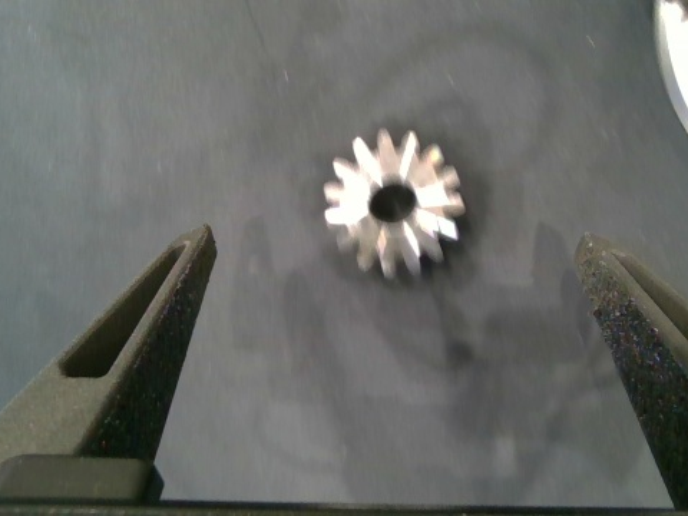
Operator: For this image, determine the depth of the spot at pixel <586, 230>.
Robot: 16.3 cm
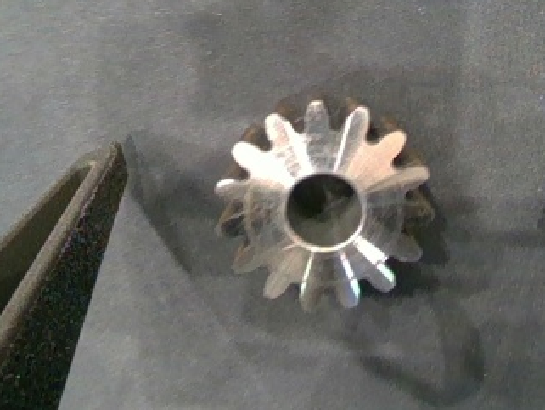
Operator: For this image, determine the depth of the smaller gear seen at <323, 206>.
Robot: 11.3 cm
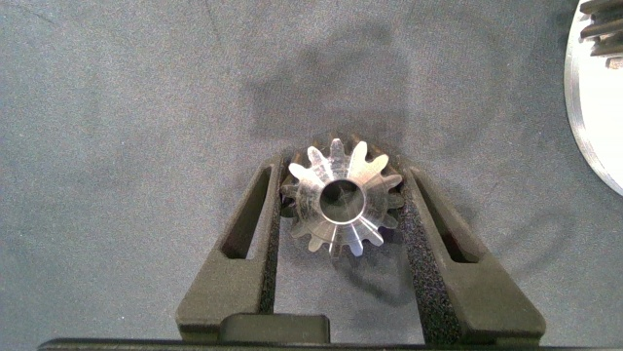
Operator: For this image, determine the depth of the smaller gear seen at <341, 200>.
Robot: 11.3 cm
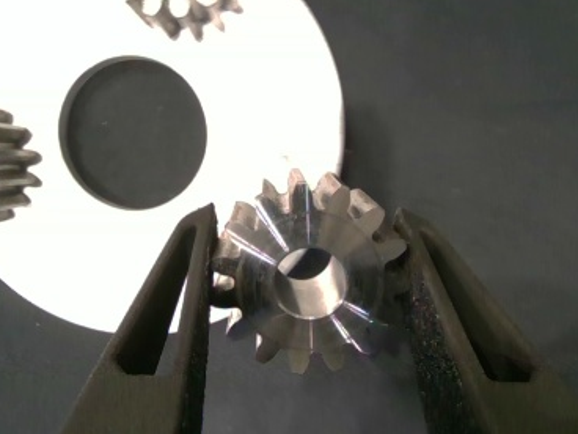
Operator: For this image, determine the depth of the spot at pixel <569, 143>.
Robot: 18.6 cm
